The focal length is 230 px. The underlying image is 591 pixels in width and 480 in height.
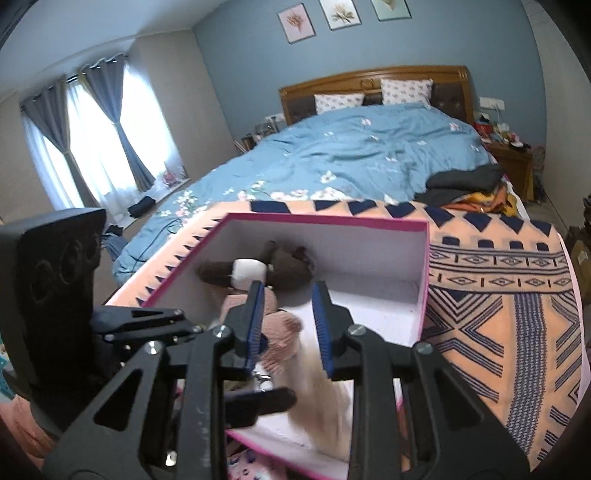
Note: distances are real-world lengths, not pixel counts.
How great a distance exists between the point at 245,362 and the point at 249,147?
2482 mm

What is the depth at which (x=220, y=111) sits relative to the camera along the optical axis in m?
2.526

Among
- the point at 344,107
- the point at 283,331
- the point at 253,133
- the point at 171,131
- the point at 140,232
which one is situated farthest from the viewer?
the point at 253,133

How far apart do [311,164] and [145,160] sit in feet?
7.079

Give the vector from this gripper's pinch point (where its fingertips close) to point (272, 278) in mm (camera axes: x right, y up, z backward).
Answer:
(-19, -26, -169)

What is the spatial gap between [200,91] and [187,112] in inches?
13.96

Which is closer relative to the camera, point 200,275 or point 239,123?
point 200,275

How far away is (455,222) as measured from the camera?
31.7cm

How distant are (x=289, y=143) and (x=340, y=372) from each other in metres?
1.608

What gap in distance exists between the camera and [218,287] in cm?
31.5

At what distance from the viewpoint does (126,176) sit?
2008 millimetres

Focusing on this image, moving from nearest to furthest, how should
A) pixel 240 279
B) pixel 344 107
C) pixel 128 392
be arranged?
pixel 128 392
pixel 240 279
pixel 344 107

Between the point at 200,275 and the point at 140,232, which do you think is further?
the point at 140,232

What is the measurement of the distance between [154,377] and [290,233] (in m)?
0.270

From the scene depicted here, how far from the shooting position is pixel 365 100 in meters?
1.557

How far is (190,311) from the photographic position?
0.300 meters

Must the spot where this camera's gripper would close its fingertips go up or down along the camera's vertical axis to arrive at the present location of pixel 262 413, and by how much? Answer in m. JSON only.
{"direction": "down", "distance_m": 0.054}

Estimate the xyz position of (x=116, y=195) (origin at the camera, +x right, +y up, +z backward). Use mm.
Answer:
(-1856, 389, -1963)

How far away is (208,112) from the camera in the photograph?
2391mm

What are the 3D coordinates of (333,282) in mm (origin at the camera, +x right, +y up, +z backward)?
(67, -73, -312)

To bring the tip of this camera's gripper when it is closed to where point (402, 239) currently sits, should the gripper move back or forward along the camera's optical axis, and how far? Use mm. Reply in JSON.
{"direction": "forward", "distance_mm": 96}

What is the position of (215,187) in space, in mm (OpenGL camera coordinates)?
(-395, 250, -1221)

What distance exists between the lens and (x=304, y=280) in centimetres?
30.5

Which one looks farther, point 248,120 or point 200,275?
point 248,120

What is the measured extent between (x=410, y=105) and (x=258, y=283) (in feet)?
5.401

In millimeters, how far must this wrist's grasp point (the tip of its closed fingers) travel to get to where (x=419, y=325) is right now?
99

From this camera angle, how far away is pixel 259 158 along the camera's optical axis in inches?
54.40
